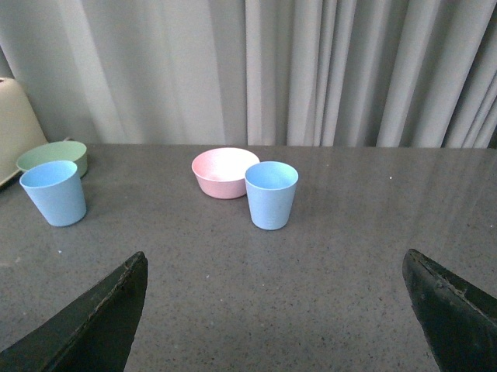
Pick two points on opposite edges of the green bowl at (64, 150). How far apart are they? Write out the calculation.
Actual size ≈ 12.0 cm
Edges: (23, 153), (86, 159)
Apparent size = sqrt((86 - 23)^2 + (159 - 153)^2) = 63 px
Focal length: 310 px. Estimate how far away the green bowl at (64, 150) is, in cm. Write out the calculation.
Distance from the camera = focal length * actual size / apparent size = 310 * 12.0 / 63 = 59.0 cm
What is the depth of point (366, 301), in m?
0.36
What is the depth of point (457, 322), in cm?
7.7
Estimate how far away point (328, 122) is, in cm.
67.4
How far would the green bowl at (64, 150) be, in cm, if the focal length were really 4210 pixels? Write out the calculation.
Distance from the camera = focal length * actual size / apparent size = 4210 * 12.0 / 63 = 801.9 cm
